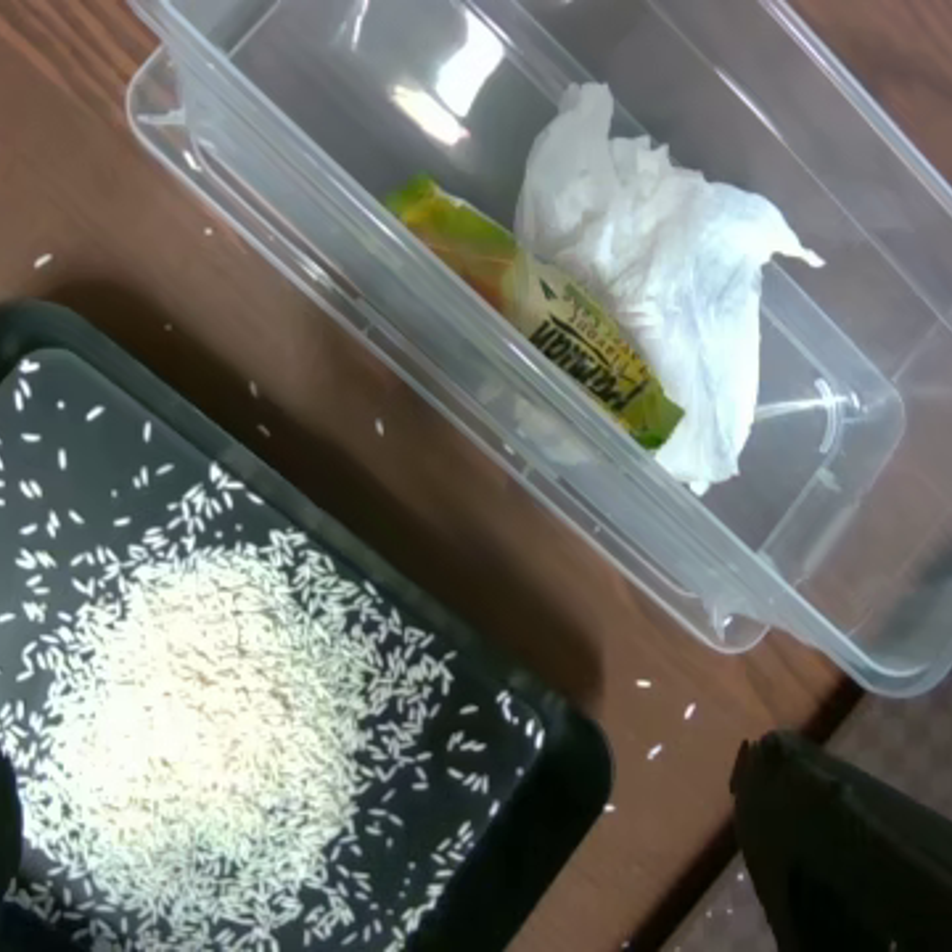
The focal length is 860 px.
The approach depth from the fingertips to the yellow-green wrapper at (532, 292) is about 0.230 m.
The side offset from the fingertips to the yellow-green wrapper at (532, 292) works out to 0.057 m right.
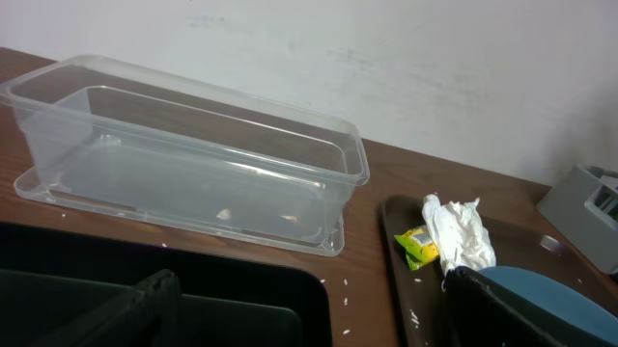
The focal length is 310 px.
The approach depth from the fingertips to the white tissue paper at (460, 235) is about 0.220 m.
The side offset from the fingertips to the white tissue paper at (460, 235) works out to 0.171 m right.
